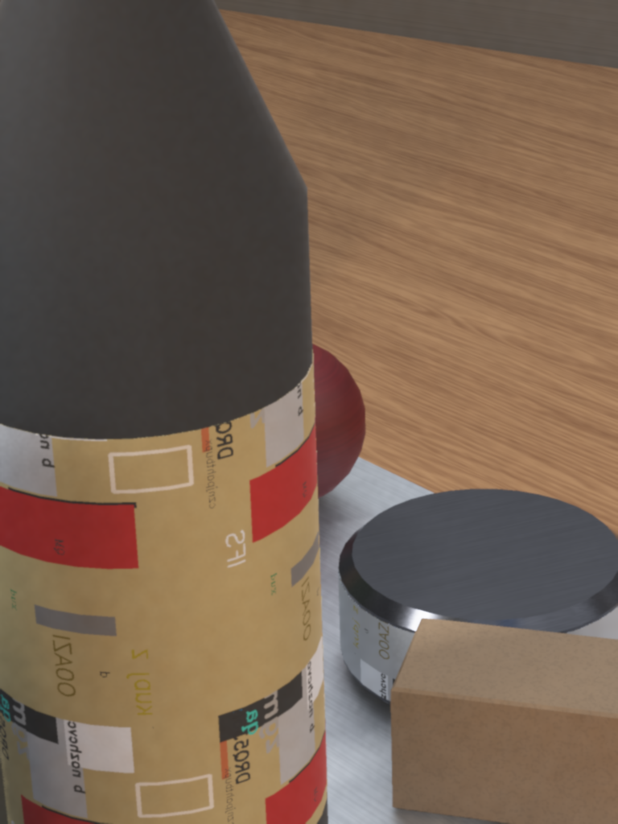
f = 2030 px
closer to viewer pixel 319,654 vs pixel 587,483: Pixel 319,654
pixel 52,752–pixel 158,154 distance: 13.4 cm
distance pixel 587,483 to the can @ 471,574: 190.0 cm
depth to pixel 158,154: 37.9 cm
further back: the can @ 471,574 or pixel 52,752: The can @ 471,574
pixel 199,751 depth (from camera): 42.6 cm
